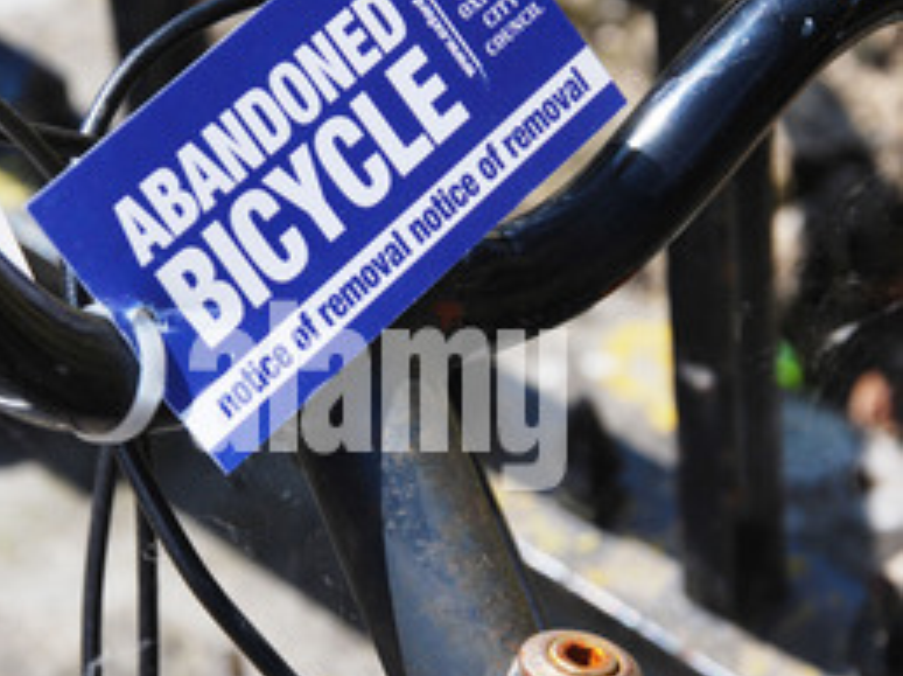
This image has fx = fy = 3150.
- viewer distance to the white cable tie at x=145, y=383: 20.9 in.
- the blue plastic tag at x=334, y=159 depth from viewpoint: 21.7 in.
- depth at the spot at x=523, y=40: 22.4 in.
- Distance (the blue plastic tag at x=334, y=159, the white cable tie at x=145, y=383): 2.2 in.
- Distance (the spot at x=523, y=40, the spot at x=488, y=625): 4.2 in.
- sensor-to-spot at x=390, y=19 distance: 21.9 in.
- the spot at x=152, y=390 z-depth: 20.9 in.
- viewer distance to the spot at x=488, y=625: 21.6 in.
